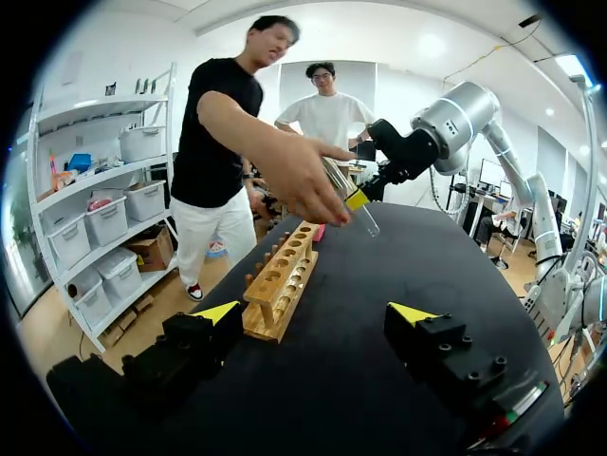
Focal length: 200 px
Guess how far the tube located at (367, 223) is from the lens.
about 14.5 inches
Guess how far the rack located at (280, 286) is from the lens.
about 9.4 inches
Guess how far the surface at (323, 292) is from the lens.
about 13.7 inches
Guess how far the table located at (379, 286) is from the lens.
about 14.4 inches
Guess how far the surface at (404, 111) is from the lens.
about 84.6 inches
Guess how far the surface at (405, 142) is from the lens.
about 10.8 inches
